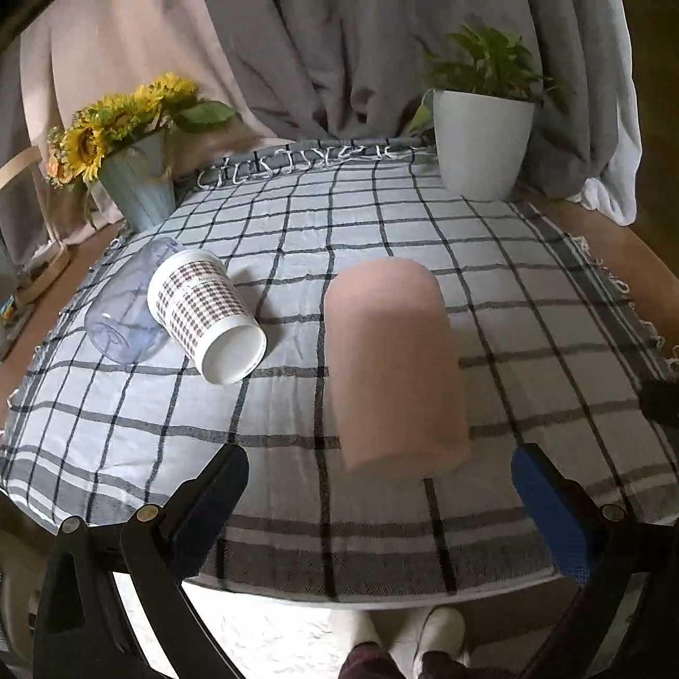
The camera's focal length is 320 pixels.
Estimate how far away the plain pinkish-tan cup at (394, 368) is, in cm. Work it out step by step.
Real span ≈ 6.3 cm
Endpoints: (330, 376), (457, 361)
Apparent span = √((457 − 330)² + (376 − 361)²) = 128 px
Distance from the camera = focal length × real span / apparent span = 320 × 6.3 / 128 = 15.8 cm
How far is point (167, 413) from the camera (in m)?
0.195
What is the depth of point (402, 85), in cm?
38.6
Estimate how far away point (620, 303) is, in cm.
25.1
